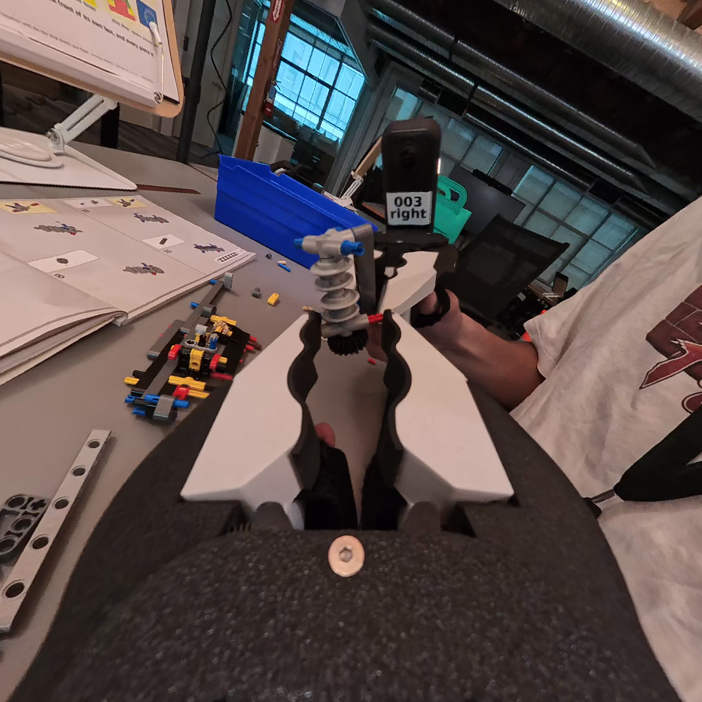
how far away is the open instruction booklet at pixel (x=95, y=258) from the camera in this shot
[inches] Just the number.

11.2

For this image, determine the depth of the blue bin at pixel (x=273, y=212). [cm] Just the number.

50.6

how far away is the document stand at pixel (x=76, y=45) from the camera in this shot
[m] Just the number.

0.321

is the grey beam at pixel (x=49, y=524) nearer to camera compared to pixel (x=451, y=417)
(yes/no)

No

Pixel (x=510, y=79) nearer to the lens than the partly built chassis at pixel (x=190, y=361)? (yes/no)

No

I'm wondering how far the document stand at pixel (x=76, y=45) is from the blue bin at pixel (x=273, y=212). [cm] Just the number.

26.6

